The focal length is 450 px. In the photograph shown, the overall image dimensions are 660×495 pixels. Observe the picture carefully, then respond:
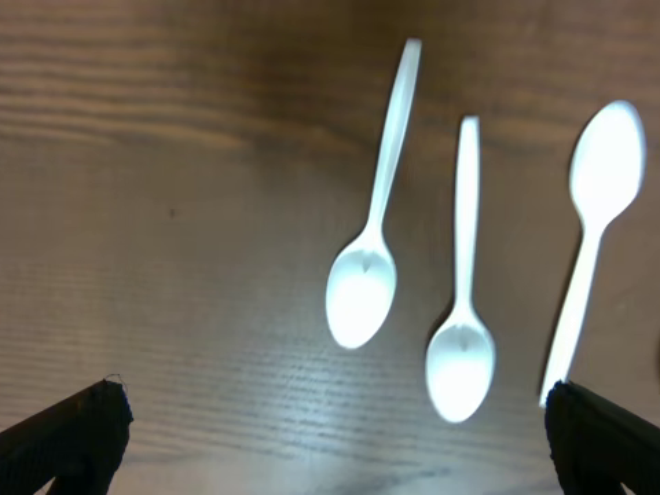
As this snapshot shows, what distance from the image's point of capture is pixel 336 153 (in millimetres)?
248

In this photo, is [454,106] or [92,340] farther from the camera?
[92,340]

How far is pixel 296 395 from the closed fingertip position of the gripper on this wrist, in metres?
0.17

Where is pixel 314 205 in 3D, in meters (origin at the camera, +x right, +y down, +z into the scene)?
(-0.009, -0.023, 0.250)

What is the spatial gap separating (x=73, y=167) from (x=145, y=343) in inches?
4.31

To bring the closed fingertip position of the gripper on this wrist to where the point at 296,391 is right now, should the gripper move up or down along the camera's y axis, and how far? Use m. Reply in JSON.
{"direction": "down", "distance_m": 0.049}

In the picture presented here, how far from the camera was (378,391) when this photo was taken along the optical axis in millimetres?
256

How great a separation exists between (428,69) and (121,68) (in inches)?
6.72

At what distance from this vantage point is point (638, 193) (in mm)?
241

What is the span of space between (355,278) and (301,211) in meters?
0.05

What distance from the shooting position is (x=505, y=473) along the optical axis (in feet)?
0.84

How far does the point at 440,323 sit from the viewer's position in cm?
25.2

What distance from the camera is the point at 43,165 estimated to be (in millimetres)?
256

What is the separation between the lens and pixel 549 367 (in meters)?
0.25

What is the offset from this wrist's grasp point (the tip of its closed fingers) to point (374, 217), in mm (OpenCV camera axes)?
(25, -50, 153)

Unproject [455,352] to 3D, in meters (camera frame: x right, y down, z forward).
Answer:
(0.070, 0.059, 0.249)

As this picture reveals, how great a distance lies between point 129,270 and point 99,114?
9.0cm

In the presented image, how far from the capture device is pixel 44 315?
10.36 inches

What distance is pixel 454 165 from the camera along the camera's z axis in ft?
0.80

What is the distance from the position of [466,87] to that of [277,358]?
0.605ft

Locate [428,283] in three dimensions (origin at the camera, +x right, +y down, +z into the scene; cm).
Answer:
(5.5, 2.0, 25.0)

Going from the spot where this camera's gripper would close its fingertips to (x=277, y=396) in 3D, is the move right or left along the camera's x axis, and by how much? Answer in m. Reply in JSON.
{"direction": "left", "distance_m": 0.030}

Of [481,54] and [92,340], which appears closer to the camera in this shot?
[481,54]

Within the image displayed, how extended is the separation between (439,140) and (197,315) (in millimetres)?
169

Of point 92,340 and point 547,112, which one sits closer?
point 547,112
